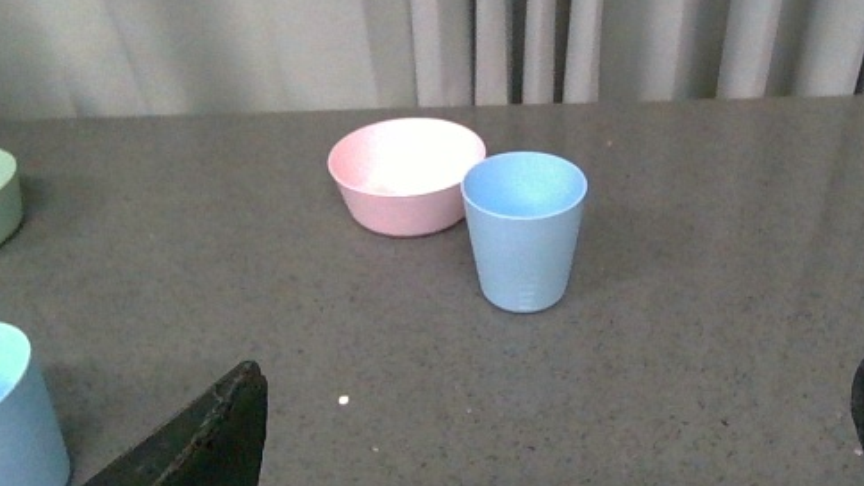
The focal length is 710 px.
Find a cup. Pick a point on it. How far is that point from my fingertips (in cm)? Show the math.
Where the fingertips would meet: at (554, 379), depth ≈ 10.0 cm
Cup: at (523, 197), depth ≈ 46.9 cm
Ahead = object depth - fingertip depth = 46.9 - 10.0 = 36.9 cm
Right of the fingertips ≈ 0.9 cm
Down from the fingertips ≈ -3.7 cm
Straight-line distance = √(ahead² + right² + down²) = √(36.9² + 0.9² + (-3.7)²) = 37.1 cm
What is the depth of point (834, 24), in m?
0.683
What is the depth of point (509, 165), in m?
0.463
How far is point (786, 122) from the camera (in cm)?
67.9
